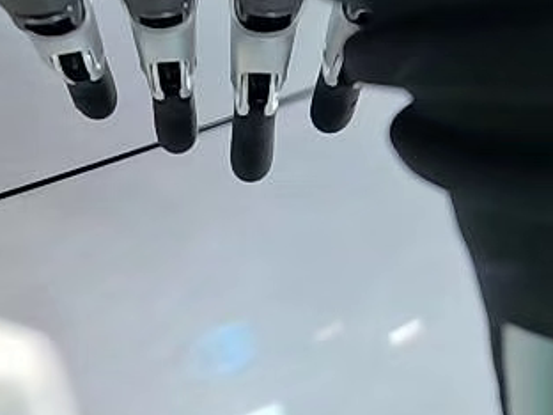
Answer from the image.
- What depth would a depth sensor at the camera report for pixel 415,117?
- The estimated depth of pixel 415,117 from the camera is 0.070 meters.
- What's the z-distance of pixel 488,277 from the camera?
- Judging by eye, pixel 488,277 is 0.073 meters from the camera.
- Tell me how far into the scene pixel 364,316 sits, measured from the camera.
- From where the picture was taken, pixel 364,316 is about 0.538 meters away.
- Let me know how far beyond pixel 529,149 pixel 34,16 sits along the viewing direction.
- The camera's distance to pixel 34,16 is greater than its distance to pixel 529,149 by 0.063 meters.
- I'm wondering how far pixel 364,316 is from pixel 415,117.
- Straight-line distance, pixel 415,117 to pixel 364,316: 0.487 meters.
- what is distance of pixel 394,126 to the camera
- The depth of pixel 394,126 is 0.078 meters.
- Is distance camera to pixel 539,399 smaller than 0.1 meters? True or false?
- True.
